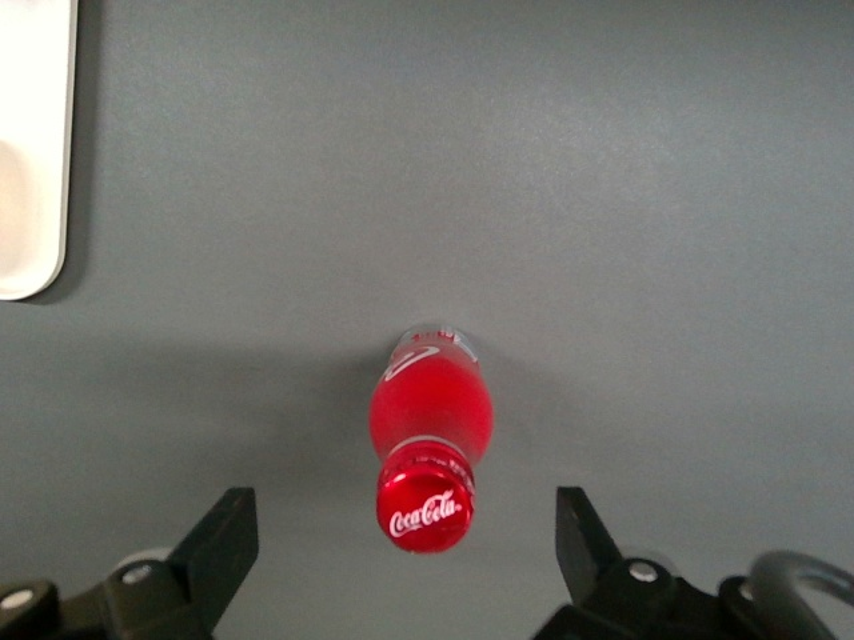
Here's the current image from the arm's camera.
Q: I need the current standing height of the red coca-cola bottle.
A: 7.4in.
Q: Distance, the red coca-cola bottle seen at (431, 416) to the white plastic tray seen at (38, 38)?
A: 12.4in.
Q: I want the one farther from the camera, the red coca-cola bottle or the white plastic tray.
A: The white plastic tray.
